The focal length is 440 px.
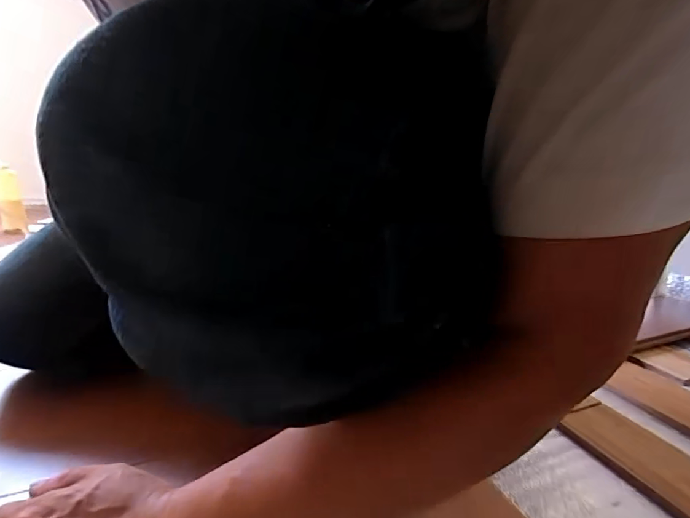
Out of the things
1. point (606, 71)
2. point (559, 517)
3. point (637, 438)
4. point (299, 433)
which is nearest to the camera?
point (606, 71)

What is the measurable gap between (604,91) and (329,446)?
0.21 m

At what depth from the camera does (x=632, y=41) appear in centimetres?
14.2

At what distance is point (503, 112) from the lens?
0.585 feet

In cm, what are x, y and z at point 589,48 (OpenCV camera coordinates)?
(8.6, -7.4, 14.8)

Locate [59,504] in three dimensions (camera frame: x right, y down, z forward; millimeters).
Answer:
(-168, 146, 279)

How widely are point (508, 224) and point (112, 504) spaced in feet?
0.94

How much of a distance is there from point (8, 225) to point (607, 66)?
1.76 m

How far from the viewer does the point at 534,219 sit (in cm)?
17.6

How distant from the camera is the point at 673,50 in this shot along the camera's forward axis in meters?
0.14

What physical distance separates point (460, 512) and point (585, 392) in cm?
21.1

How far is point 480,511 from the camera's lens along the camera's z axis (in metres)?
0.35

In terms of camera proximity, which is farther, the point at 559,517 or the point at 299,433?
the point at 559,517

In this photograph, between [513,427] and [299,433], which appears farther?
[299,433]

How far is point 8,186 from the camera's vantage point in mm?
1458

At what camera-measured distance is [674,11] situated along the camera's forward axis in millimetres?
138

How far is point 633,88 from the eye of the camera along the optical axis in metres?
0.15

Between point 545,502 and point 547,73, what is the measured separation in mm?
365

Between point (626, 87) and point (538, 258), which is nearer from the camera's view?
point (626, 87)

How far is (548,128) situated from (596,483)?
0.36 m

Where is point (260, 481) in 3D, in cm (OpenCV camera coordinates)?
(-4.6, 12.4, 25.1)

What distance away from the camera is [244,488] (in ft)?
0.83

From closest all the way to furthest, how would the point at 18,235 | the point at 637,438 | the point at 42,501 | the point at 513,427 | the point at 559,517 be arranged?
the point at 513,427, the point at 42,501, the point at 559,517, the point at 637,438, the point at 18,235
